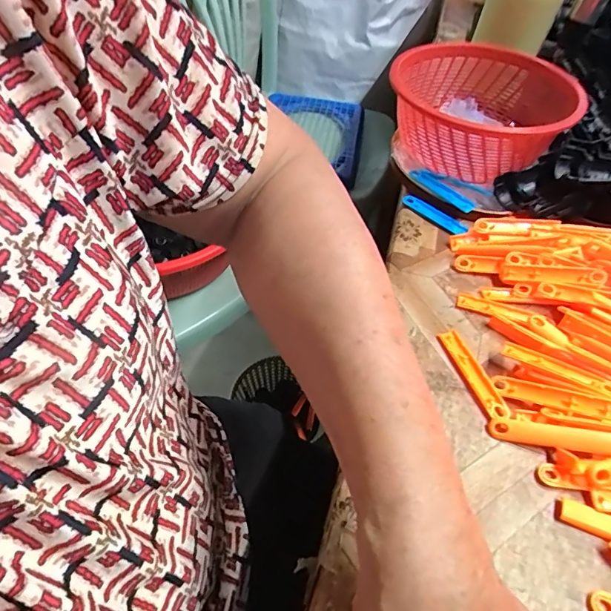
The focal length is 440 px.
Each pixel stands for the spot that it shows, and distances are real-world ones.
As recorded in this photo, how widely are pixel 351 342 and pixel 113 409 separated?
10.9 cm

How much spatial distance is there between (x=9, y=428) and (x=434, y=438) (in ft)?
0.508

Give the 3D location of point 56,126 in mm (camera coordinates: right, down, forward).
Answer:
(-98, -70, 175)

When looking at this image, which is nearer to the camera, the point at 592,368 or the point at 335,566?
the point at 335,566

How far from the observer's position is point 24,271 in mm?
157

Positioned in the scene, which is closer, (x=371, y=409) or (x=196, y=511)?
(x=371, y=409)

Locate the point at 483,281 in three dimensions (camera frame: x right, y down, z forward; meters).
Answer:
(0.152, -0.021, 0.382)

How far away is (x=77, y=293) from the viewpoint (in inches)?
6.95

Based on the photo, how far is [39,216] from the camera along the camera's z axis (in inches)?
6.46

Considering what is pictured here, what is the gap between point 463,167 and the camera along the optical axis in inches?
16.85

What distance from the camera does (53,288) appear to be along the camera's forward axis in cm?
16.7

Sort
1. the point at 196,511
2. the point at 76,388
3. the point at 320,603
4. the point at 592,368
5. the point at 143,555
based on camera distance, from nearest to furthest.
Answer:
the point at 76,388 → the point at 143,555 → the point at 320,603 → the point at 196,511 → the point at 592,368

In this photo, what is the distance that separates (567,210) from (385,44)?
806 millimetres

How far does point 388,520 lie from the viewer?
16.4 cm

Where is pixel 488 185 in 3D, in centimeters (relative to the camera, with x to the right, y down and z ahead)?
(17.7, -11.7, 43.1)

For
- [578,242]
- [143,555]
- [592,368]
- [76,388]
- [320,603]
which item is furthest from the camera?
[578,242]

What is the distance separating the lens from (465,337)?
0.347 metres

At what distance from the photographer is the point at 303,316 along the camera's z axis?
0.231 metres

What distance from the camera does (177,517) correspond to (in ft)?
0.813

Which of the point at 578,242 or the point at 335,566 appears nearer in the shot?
the point at 335,566

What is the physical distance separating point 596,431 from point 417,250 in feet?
0.642

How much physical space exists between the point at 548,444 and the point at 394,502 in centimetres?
17.6

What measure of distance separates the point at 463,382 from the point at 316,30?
0.995 m
